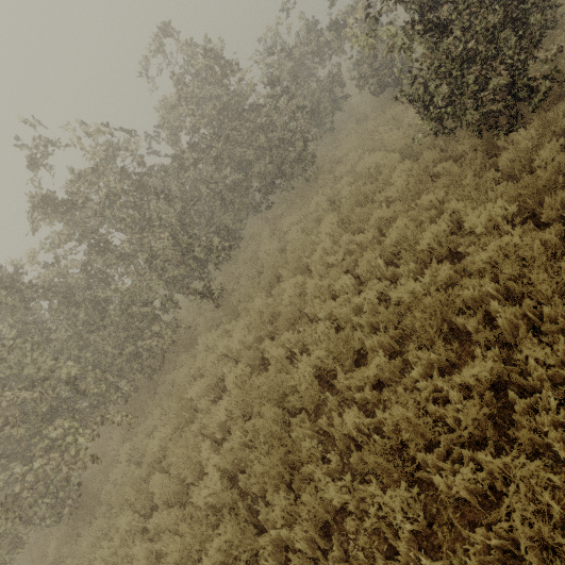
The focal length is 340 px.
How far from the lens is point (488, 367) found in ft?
13.2

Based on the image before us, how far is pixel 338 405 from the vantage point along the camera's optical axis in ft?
18.1

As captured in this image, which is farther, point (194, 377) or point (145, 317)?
point (145, 317)

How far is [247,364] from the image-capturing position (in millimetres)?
7462

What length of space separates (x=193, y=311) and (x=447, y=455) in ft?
31.9

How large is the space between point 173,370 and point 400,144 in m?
9.60

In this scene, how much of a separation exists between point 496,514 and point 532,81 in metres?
7.87

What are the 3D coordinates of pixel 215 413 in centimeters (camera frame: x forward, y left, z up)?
(704, 143, -279)

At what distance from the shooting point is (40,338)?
299 inches

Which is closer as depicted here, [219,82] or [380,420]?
[380,420]

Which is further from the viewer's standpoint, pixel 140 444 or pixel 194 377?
pixel 194 377

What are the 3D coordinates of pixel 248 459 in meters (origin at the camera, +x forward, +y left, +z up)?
(5.68, 0.59, -3.03)

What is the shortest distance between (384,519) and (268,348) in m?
4.10

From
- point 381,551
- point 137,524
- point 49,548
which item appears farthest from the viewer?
point 49,548

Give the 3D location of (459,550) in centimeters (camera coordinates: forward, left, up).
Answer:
(329, -172, -262)

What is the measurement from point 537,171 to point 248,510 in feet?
21.8

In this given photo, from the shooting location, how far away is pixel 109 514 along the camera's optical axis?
7095 mm

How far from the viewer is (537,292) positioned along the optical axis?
437 cm

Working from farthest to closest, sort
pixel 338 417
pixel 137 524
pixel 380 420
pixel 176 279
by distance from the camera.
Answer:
pixel 176 279 → pixel 137 524 → pixel 338 417 → pixel 380 420

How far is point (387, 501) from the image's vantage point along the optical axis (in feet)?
11.9

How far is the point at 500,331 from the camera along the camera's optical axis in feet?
14.2

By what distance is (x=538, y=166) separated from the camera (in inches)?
243

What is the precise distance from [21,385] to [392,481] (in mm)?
7549
